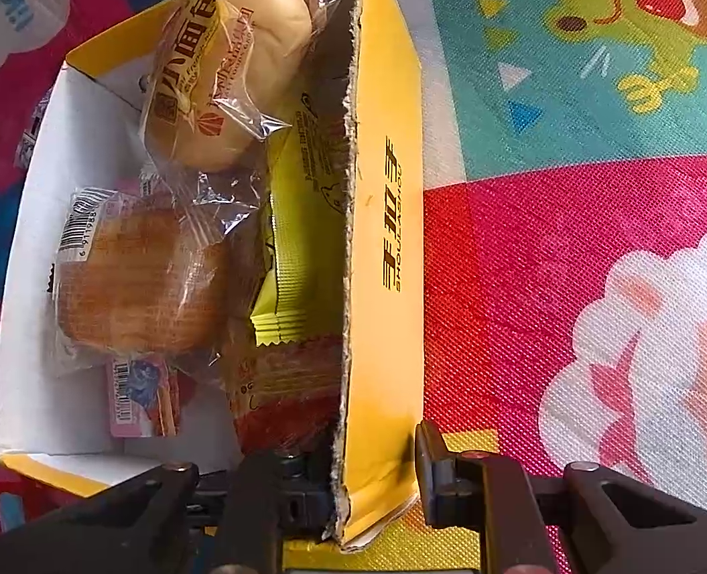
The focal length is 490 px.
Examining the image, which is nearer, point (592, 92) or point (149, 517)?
point (149, 517)

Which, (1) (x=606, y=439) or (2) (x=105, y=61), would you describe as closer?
(1) (x=606, y=439)

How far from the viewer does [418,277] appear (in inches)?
6.65

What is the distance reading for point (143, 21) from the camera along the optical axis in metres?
0.177

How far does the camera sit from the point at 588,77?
0.190m

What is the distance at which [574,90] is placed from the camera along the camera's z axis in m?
0.190

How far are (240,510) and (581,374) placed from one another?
0.458ft

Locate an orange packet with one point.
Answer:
(288, 390)

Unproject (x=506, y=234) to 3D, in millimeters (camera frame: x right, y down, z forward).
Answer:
(60, -21, 188)

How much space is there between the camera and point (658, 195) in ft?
0.558

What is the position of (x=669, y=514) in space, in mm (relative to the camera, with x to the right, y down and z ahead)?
(51, 37, 63)

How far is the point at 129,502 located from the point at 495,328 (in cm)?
14.5

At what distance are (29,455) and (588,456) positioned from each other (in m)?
0.211

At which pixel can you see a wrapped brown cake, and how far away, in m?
(140, 276), 0.153 m

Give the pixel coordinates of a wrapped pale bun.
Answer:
(228,68)

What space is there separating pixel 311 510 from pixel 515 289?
12.5 cm

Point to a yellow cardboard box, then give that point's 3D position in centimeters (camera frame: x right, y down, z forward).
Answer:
(384,224), at (0.8, -1.7, 13.2)

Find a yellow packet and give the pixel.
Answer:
(301,236)

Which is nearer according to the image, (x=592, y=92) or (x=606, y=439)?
(x=606, y=439)

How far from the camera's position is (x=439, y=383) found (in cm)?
18.5

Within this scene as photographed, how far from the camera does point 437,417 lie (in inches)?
7.17

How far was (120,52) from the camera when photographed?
18.6 centimetres
